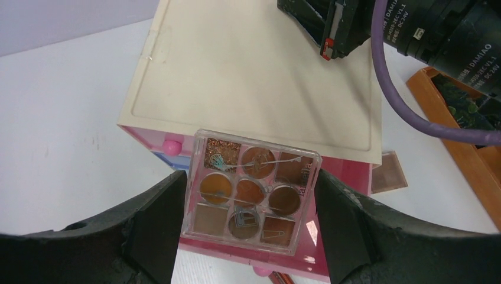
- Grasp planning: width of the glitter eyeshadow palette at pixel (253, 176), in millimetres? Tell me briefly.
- It's about 67 millimetres across.
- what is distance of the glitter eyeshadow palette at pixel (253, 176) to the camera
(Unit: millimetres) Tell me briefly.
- It's 139 millimetres away.
